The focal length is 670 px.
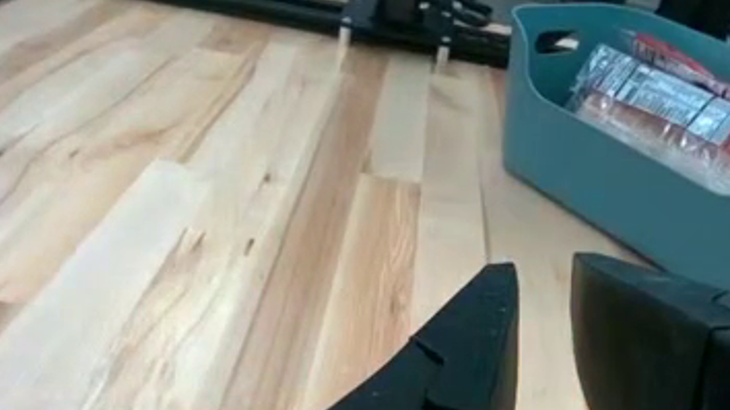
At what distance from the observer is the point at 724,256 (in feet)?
1.292

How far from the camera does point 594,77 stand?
18.68 inches

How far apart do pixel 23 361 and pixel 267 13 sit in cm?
54.9

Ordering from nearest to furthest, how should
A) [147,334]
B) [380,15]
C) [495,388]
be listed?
[495,388]
[147,334]
[380,15]

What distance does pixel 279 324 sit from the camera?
1.229ft

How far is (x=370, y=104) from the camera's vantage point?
0.655m

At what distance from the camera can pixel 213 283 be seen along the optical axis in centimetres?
39.9

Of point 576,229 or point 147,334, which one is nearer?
point 147,334

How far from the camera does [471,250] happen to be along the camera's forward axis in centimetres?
45.8

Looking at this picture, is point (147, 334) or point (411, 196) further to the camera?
point (411, 196)

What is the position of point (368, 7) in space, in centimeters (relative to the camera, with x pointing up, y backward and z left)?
(22.9, -77.1, -0.5)

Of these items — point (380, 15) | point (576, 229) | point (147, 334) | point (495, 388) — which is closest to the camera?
point (495, 388)

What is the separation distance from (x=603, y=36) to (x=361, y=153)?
0.744ft

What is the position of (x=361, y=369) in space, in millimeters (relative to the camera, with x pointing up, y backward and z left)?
(-84, -351, 0)

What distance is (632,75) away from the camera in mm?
456

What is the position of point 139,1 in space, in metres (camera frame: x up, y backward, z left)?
(0.234, -0.800, 0.253)

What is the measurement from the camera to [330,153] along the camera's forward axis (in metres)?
0.558

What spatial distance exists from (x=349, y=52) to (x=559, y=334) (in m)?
0.473

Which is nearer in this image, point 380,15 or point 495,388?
point 495,388

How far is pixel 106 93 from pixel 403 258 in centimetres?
31.3

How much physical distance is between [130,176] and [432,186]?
0.215 m

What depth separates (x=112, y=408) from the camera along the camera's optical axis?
31.9 cm

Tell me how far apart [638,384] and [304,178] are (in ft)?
1.530
